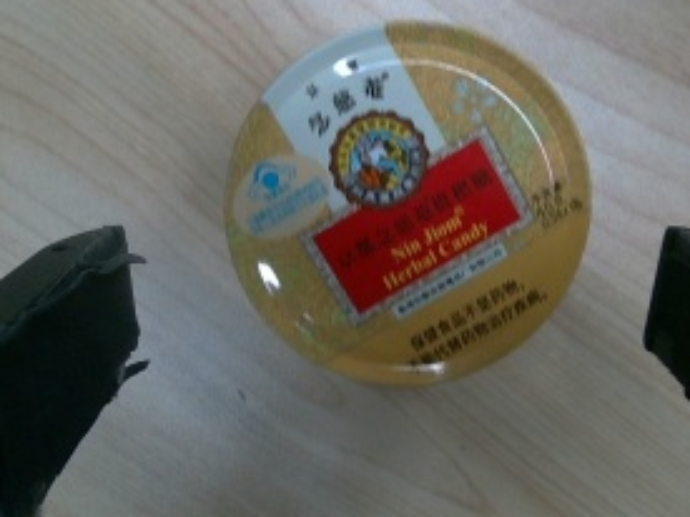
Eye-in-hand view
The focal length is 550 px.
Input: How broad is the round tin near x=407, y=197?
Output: About 0.068 m across.
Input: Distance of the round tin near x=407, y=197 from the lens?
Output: 0.102 m, roughly.
